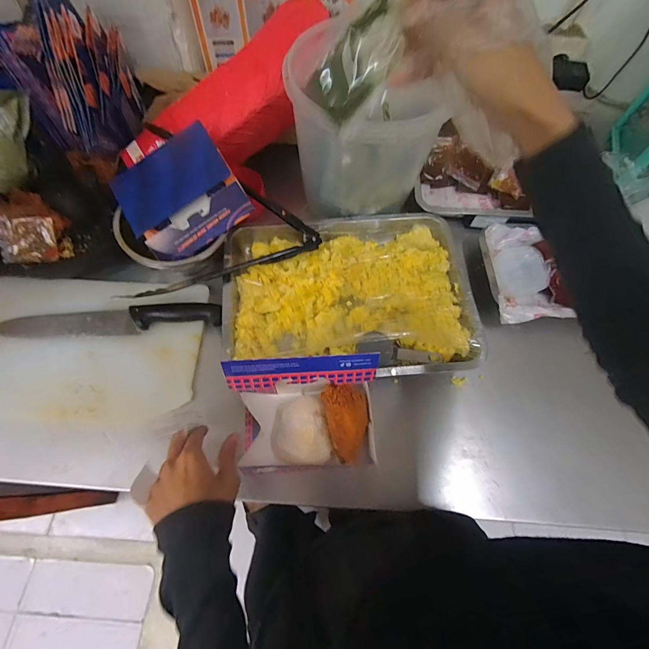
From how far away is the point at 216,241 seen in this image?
540 mm

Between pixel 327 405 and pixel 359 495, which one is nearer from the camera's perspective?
pixel 327 405

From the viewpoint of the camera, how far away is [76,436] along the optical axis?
1.551 ft

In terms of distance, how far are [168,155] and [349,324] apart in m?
0.40

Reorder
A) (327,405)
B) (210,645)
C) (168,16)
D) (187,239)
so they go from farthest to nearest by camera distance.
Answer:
(168,16)
(187,239)
(327,405)
(210,645)

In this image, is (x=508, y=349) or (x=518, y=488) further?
(x=508, y=349)

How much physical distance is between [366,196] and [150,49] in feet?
1.70

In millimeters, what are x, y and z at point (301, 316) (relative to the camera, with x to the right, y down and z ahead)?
(-36, -12, 536)

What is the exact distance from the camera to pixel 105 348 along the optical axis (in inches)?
20.34

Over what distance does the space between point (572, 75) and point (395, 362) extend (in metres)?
0.63

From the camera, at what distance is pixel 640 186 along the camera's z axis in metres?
0.59

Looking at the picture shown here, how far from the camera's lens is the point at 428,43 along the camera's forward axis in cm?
25.0

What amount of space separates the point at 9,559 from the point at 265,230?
4.856 ft

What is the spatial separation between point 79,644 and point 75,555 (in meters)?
0.25

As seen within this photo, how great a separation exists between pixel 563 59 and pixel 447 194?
0.29 meters

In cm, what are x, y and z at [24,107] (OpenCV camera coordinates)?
(-44.2, -32.1, 49.5)

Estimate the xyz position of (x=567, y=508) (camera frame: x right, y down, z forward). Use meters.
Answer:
(0.337, 0.255, 0.464)

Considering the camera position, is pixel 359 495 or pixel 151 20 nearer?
pixel 359 495

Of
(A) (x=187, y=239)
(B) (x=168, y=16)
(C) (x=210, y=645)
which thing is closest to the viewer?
(C) (x=210, y=645)

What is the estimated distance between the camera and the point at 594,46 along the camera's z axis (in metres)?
0.65

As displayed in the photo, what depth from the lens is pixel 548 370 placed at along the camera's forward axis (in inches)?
21.11

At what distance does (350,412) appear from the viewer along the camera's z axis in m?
0.43

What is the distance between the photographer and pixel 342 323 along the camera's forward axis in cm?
54.9
